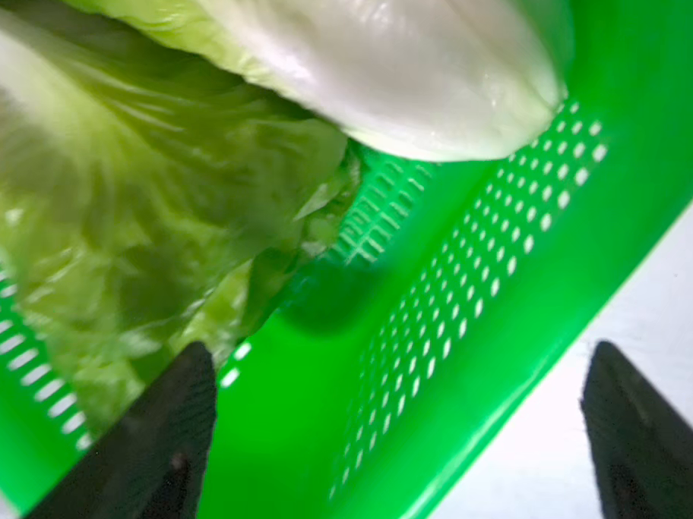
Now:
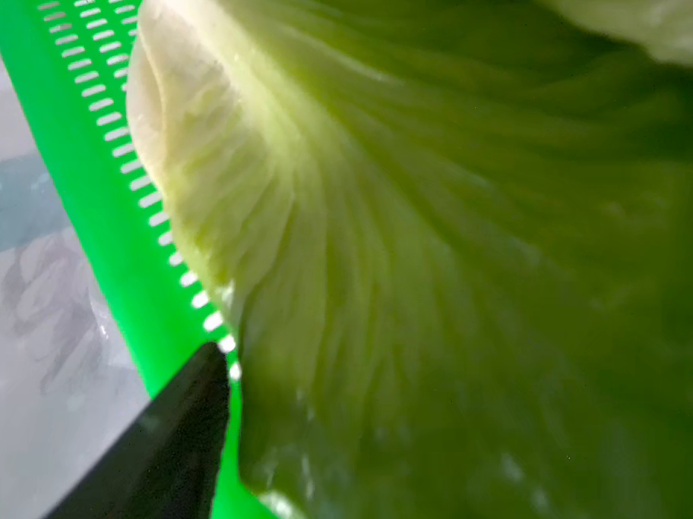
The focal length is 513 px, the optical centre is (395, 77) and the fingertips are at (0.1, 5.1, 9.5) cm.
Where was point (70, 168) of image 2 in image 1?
out of view
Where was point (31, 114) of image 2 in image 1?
out of view
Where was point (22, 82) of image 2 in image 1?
out of view
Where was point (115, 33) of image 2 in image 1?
out of view
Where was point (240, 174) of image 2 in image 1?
[24, 150]
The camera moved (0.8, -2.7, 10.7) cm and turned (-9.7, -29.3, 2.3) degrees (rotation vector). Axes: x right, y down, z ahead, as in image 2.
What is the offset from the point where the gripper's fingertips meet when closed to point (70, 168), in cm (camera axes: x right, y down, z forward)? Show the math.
Match in image 1: out of view, so can't triangulate
Depth ≈ 17.8 cm
Right of the camera ≈ -11.4 cm
Down from the camera ≈ 3.0 cm
From the fingertips = (right, down, depth) - fingertips = (-11.4, 3.0, 17.8) - (0.1, 5.1, 9.5) = (-11.5, -2.1, 8.3) cm
Between the fingers? no
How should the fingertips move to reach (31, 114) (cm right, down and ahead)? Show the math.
Match in image 1: out of view, so can't triangulate
Depth ≈ 19.1 cm
Right of the camera = (x - centre x) × depth / focal length = (31 - 395) × 19.1 / 513 = -13.6 cm
Down from the camera = (y - centre y) × depth / focal length = (114 - 77) × 19.1 / 513 = 1.4 cm
From the fingertips = (right, down, depth) - fingertips = (-13.6, 1.4, 19.1) - (0.1, 5.1, 9.5) = (-13.7, -3.7, 9.6) cm
Between the fingers? no
